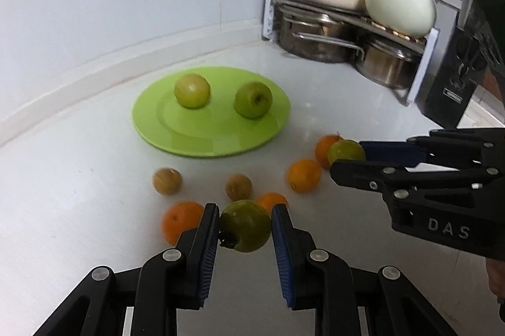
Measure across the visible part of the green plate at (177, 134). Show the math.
Actual size ≈ 21.9 cm
Edge pixels: (131, 112), (290, 112)
Size in pixels = 290 − 131 = 159 px
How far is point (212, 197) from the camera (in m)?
0.239
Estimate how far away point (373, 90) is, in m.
0.442
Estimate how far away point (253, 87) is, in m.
0.304
